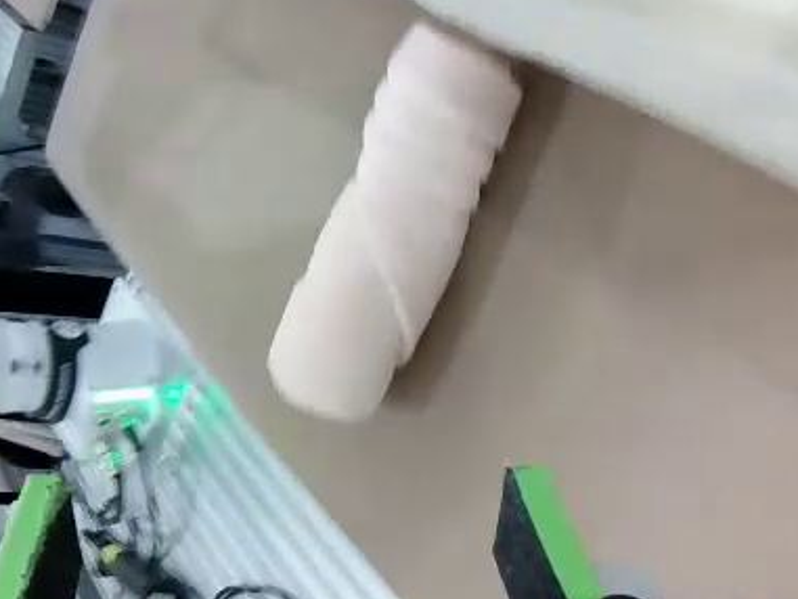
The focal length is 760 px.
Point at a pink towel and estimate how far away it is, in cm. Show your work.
Position in the image: (392, 223)
Endpoints: (317, 414), (470, 46)
Apparent size = sqrt((470 - 317)^2 + (414 - 46)^2) = 399 px
Actual size ≈ 20.9 cm
Distance from the camera = focal length * actual size / apparent size = 760 * 20.9 / 399 = 39.8 cm
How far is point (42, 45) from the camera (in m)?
1.770
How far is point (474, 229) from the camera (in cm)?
41.6
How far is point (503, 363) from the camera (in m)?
0.395
